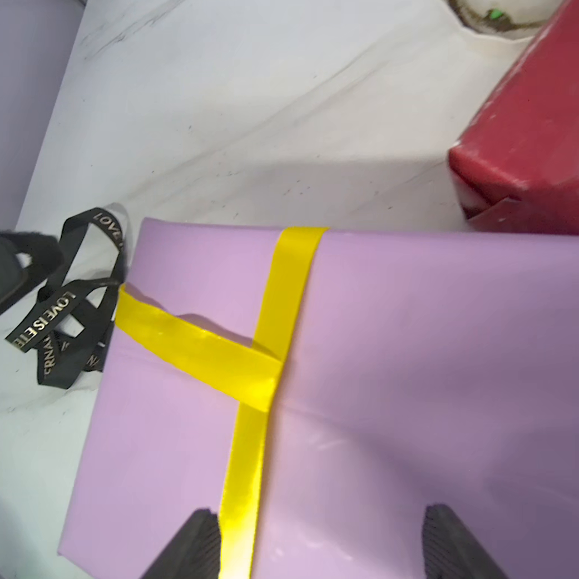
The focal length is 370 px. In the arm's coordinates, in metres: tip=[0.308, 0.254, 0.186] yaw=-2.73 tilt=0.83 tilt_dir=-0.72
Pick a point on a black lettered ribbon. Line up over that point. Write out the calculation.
Black lettered ribbon: pixel (62, 311)
Going straight down, the gripper lands at: (364, 502)
Gap right in the image: about -0.391 m
Gap up in the image: about 0.138 m
Image right, in the arm's axes = (cos(yaw), sin(yaw)) = (cos(-2.73), sin(-2.73)) = (-0.916, -0.400)
Image up, in the arm's axes = (-sin(yaw), cos(yaw)) = (0.400, -0.916)
Move = gap right * image right + gap up * image up = -0.391 * (-0.916, -0.400) + 0.138 * (0.400, -0.916) = (0.413, 0.030) m
New position = tip + move = (0.308, 0.254) + (0.413, 0.030) = (0.721, 0.284) m
Length of the move = sqrt(0.413^2 + 0.030^2) = 0.414 m
Already lined up (within 0.02 m)? 0.414 >= 0.02, so no
